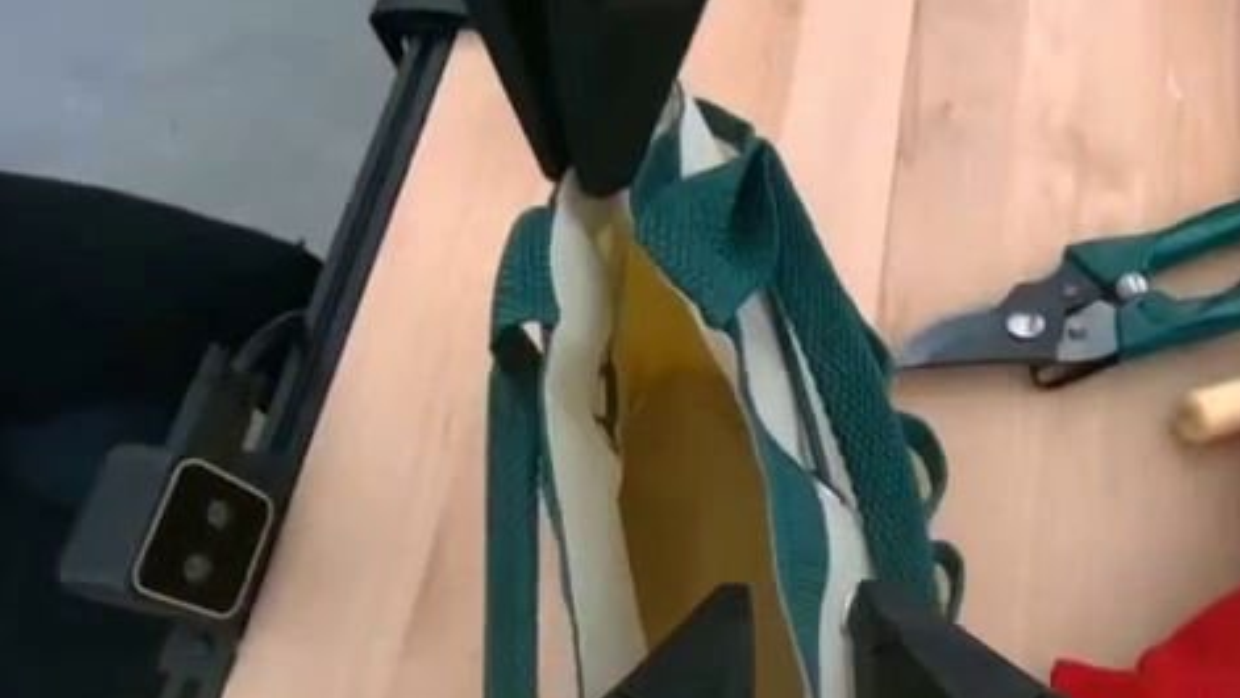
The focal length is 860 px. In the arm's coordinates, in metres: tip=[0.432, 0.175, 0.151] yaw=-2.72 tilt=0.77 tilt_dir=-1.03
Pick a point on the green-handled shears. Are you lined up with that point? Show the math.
Green-handled shears: pixel (1222, 230)
Spot straight below the gripper: (812, 644)
Error right in the image ≈ 0.146 m
Error up in the image ≈ 0.167 m
Image right, in the arm's axes = (cos(yaw), sin(yaw)) = (cos(-2.72), sin(-2.72)) = (-0.912, -0.409)
Image up, in the arm's axes = (-sin(yaw), cos(yaw)) = (0.409, -0.912)
Move = error right × image right + error up × image up = 0.146 × (-0.912, -0.409) + 0.167 × (0.409, -0.912) = (-0.065, -0.212) m
Target = tip + move = (0.432, 0.175) + (-0.065, -0.212) = (0.367, -0.037) m
Length of the move = √((-0.065)² + (-0.212)²) = 0.222 m
Lined up (within 0.02 m)? 0.222 ≥ 0.02, so no
